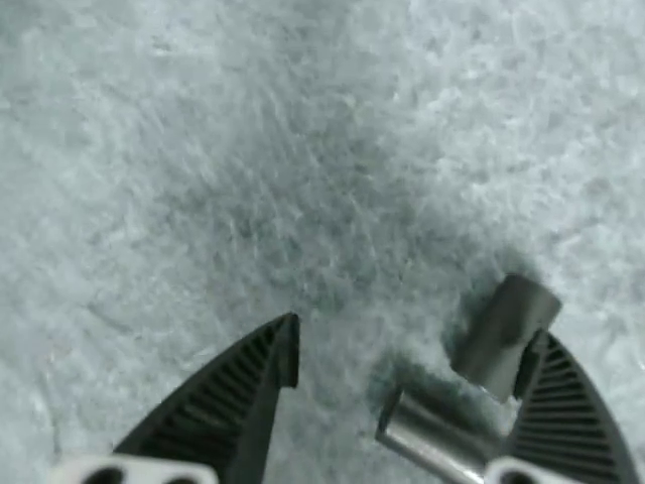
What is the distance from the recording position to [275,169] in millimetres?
154

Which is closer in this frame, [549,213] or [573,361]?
[573,361]

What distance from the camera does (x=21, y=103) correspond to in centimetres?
16.4

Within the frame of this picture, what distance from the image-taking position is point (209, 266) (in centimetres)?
15.0

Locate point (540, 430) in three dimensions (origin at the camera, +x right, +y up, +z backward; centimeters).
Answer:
(3.9, -3.6, -8.7)

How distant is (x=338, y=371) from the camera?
143 millimetres

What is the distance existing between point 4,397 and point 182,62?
0.128m

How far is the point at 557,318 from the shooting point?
14.2 cm

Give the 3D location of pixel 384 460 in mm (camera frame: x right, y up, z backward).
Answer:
(15, -66, -138)

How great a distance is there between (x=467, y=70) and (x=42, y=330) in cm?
16.7

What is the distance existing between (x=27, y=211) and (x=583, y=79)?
0.194 meters

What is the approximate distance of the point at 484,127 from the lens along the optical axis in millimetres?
152

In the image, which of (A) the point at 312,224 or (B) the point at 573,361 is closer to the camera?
(B) the point at 573,361

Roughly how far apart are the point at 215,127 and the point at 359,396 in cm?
10.2

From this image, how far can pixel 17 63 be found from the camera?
167 millimetres

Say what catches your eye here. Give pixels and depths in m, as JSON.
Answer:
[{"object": "short grey metal tube sleeve", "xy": [503, 331], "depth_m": 0.130}]

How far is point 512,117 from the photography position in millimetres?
152
